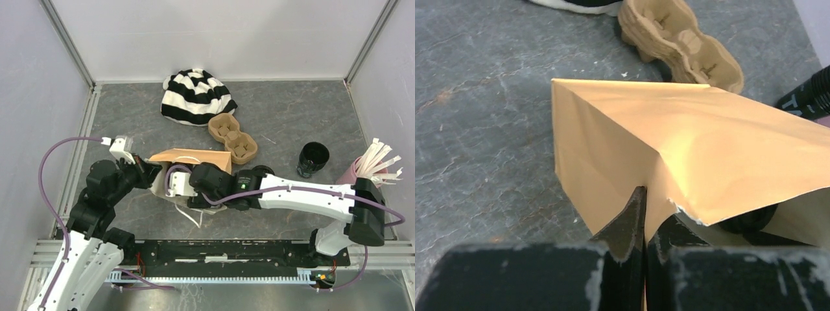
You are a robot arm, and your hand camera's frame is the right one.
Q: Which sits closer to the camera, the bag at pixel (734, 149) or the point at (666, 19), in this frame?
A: The bag at pixel (734, 149).
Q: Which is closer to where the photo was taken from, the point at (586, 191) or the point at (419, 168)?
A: The point at (586, 191).
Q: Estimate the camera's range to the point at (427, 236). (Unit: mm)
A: About 285 millimeters.
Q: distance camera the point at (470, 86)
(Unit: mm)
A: About 339 millimeters.
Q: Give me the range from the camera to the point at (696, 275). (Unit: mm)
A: About 31 millimeters.
